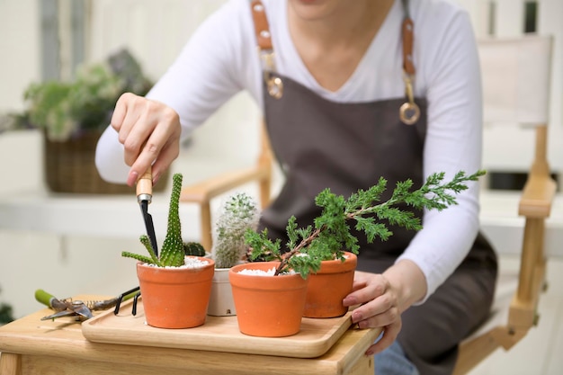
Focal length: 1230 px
From the lens, the wooden tray is about 1.29 meters away.
From the lens, the gardening tool with wooden handle at 144,205 is about 1.40 meters away.
From the lens, pixel 296,299 is about 1.29 meters away.
From the lens, the terracotta pot at 268,301 is about 1.28 meters away.
From the lens, the metal buckle on apron at 409,105 is about 1.90 meters away.
From the lens, pixel 441,264 is about 1.66 meters away.
Checking pixel 424,287 against pixel 485,290, the farther from the camera turns out to be pixel 485,290.
